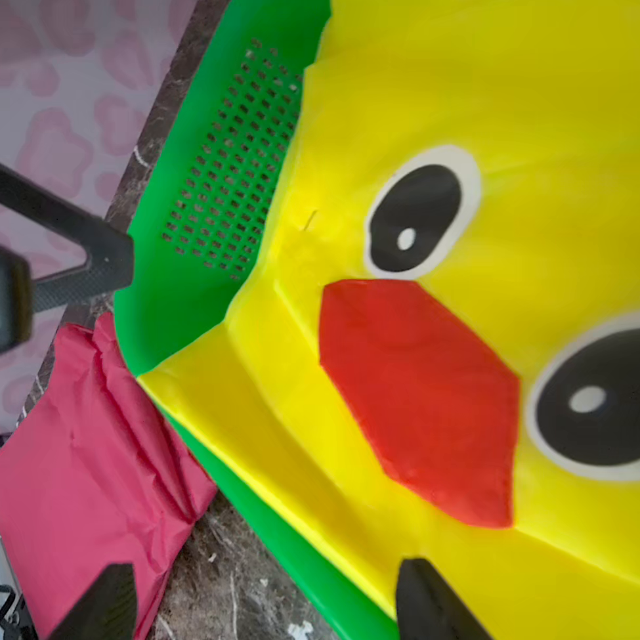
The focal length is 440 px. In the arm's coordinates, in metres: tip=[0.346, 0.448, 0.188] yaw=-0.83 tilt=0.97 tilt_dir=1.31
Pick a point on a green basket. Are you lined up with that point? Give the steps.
Green basket: at (198, 223)
Going straight down, the gripper lands at: (406, 549)
Error right in the image ≈ -0.129 m
Error up in the image ≈ 0.176 m
Image right, in the arm's axes = (cos(yaw), sin(yaw)) = (cos(-0.83), sin(-0.83)) = (0.675, -0.738)
Image up, in the arm's axes = (-sin(yaw), cos(yaw)) = (0.738, 0.675)
Move = error right × image right + error up × image up = -0.129 × (0.675, -0.738) + 0.176 × (0.738, 0.675) = (0.043, 0.214) m
New position = tip + move = (0.346, 0.448) + (0.043, 0.214) = (0.389, 0.662) m
Length of the move = √(0.043² + 0.214²) = 0.218 m
Lined up (within 0.02 m)? 0.218 ≥ 0.02, so no
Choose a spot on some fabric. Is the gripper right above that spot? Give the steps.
Fabric: at (98, 488)
Going straight down, the gripper lands at: (406, 549)
Error right in the image ≈ -0.273 m
Error up in the image ≈ 0.016 m
Image right, in the arm's axes = (cos(yaw), sin(yaw)) = (cos(-0.83), sin(-0.83)) = (0.675, -0.738)
Image up, in the arm's axes = (-sin(yaw), cos(yaw)) = (0.738, 0.675)
Move = error right × image right + error up × image up = -0.273 × (0.675, -0.738) + 0.016 × (0.738, 0.675) = (-0.172, 0.212) m
New position = tip + move = (0.346, 0.448) + (-0.172, 0.212) = (0.174, 0.660) m
Length of the move = √((-0.172)² + 0.212²) = 0.273 m
Lined up (within 0.02 m)? 0.273 ≥ 0.02, so no
